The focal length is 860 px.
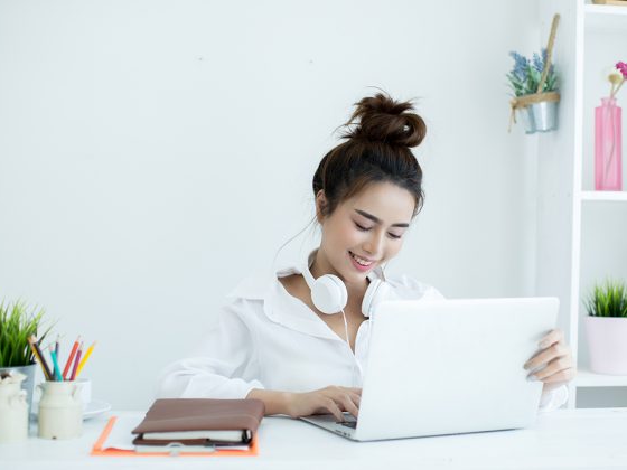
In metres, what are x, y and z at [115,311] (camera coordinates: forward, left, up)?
(2.68, 0.61, -0.24)

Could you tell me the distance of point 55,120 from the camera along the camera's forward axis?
8.61 ft

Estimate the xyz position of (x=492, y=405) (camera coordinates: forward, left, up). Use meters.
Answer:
(1.43, -0.30, -0.28)

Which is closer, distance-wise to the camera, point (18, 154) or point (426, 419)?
point (426, 419)

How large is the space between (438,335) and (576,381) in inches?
55.1

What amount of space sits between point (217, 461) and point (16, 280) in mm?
1595

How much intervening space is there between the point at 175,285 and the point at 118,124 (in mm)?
523

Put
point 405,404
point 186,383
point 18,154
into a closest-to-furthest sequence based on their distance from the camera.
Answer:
point 405,404
point 186,383
point 18,154

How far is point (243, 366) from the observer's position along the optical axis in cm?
202

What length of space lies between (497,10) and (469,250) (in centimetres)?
79

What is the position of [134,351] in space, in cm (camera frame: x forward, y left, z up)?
(270, 55, -36)

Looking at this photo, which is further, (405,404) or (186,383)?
(186,383)

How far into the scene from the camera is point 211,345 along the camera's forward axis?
195cm

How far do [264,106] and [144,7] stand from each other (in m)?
0.47

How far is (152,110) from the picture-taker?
2672mm

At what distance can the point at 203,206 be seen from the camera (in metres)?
2.71

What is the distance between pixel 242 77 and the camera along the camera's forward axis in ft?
8.89

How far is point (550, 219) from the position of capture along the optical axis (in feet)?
8.94

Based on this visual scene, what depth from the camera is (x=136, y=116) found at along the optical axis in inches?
105

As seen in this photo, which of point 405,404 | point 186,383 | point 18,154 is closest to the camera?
point 405,404

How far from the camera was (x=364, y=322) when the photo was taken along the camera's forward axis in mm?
1982

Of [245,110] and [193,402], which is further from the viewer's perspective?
[245,110]

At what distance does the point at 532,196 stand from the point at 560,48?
491 millimetres
